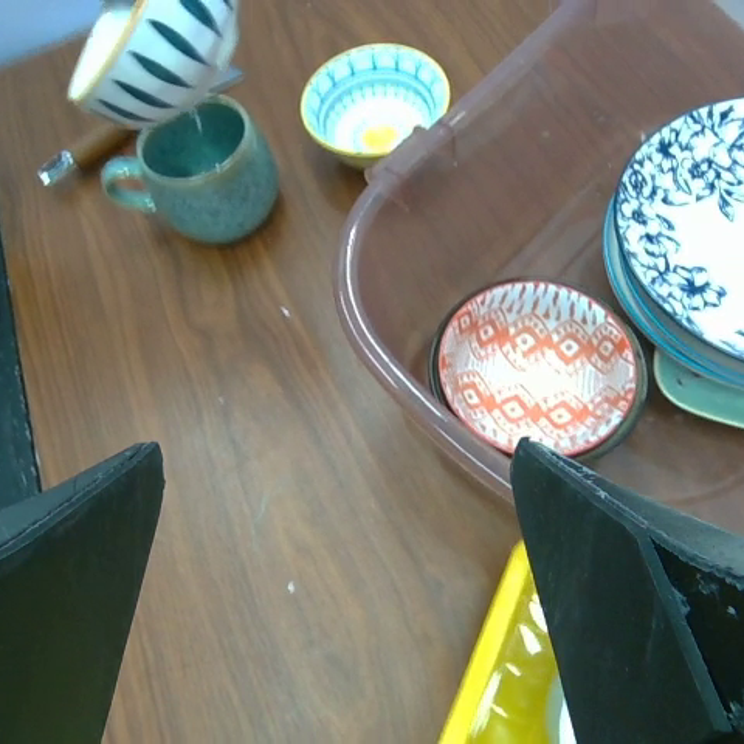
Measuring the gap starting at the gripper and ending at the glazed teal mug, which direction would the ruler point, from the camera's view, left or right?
Left
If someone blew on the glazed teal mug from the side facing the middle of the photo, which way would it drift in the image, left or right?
Left
